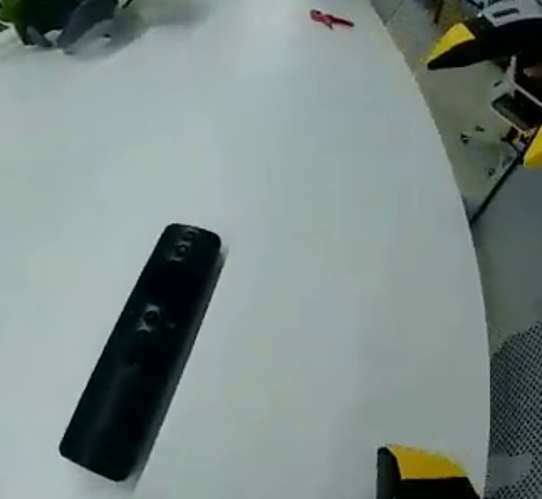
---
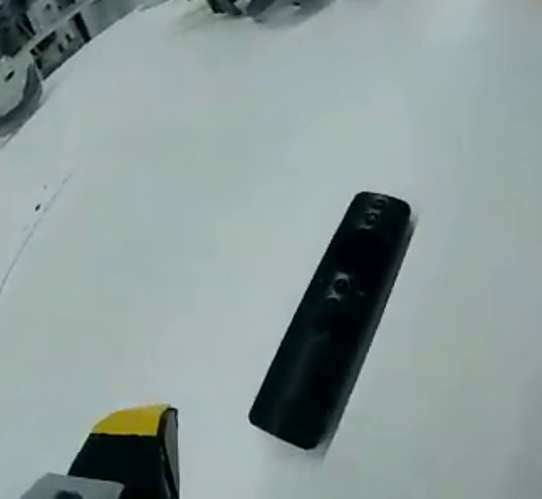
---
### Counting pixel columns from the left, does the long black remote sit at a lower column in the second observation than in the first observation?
no

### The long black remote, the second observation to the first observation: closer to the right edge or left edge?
left edge

